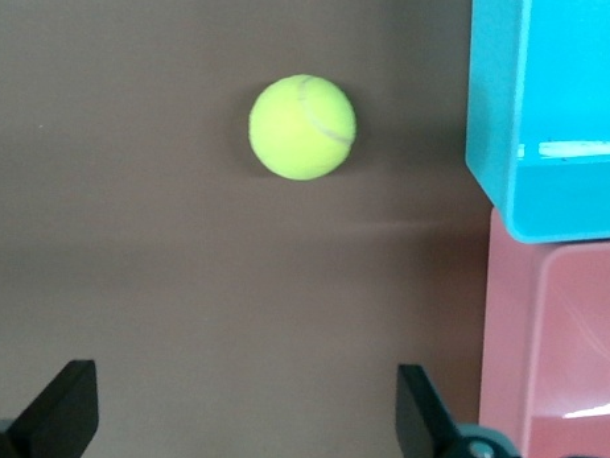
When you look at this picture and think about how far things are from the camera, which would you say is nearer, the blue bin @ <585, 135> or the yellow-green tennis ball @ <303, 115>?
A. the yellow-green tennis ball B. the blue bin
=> A
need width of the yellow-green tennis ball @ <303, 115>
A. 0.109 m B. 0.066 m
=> B
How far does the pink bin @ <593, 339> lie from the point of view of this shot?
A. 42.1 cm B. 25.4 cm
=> A
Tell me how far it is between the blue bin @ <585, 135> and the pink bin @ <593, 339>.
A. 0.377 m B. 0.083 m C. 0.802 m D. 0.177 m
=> D
